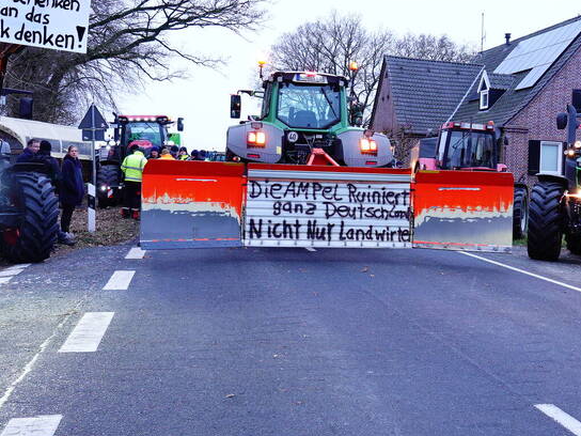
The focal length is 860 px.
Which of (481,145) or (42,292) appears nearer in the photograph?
(42,292)

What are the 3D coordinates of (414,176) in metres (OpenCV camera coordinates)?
(1.76, -0.58, 12.07)

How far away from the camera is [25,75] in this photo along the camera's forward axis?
2953 centimetres

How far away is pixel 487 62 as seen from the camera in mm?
45400

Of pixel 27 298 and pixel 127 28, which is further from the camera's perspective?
pixel 127 28

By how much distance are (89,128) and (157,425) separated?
16.0m

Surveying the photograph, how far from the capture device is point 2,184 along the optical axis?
1267cm

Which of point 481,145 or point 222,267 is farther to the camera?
point 481,145

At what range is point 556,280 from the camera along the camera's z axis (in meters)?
11.4

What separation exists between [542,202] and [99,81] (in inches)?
955

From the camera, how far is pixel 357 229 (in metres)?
11.9

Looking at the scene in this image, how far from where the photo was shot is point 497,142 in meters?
20.9

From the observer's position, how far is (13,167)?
511 inches

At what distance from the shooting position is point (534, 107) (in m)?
34.5

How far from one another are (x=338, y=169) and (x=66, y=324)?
5.21m

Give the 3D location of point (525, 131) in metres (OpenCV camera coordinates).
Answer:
(9.72, -3.54, 34.67)

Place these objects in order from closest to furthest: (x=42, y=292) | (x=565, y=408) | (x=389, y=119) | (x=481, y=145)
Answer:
(x=565, y=408) < (x=42, y=292) < (x=481, y=145) < (x=389, y=119)

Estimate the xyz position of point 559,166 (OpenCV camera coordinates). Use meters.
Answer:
(10.82, -2.07, 33.76)

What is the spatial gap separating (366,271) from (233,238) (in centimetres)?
186

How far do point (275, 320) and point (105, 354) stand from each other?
6.07 feet

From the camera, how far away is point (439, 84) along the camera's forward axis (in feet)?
141

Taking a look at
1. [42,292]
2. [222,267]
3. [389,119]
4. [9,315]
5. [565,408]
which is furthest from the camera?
[389,119]

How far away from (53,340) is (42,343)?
0.40 ft
